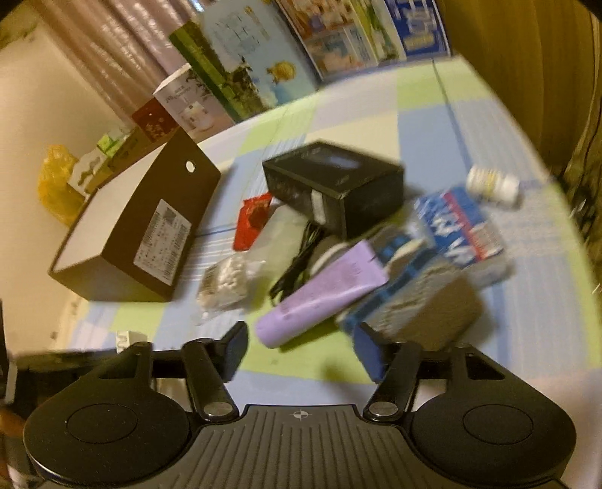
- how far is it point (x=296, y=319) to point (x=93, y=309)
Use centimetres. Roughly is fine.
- 51 cm
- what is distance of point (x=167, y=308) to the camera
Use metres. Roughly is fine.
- 0.35 m
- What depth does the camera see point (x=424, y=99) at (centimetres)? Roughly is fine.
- 34 cm
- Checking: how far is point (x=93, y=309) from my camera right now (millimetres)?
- 466 mm
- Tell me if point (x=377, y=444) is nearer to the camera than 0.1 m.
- yes
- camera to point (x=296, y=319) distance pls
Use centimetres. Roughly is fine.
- 21 cm
